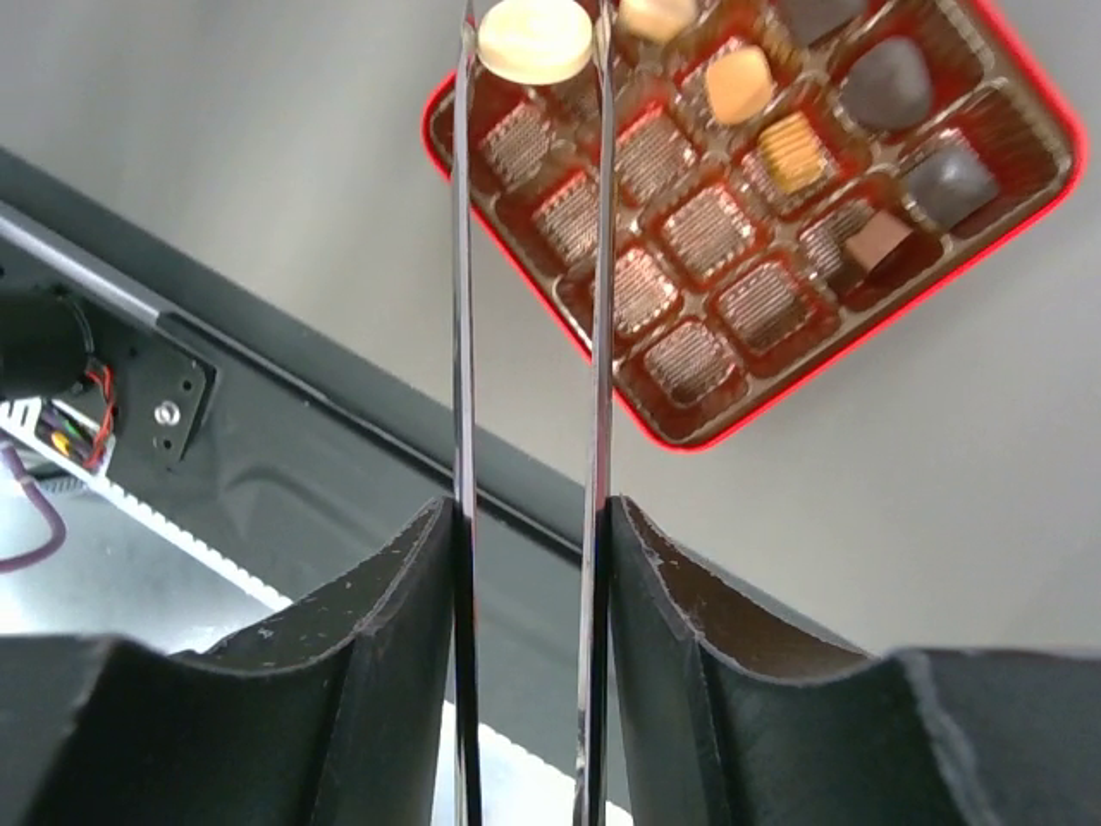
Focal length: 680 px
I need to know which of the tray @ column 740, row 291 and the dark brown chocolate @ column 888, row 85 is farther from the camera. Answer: The tray
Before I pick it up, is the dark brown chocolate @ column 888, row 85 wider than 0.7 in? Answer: Yep
